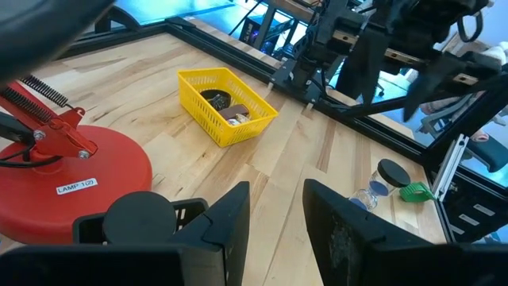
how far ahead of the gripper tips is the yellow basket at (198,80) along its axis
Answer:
37.9 cm
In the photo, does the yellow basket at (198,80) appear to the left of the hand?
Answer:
Yes
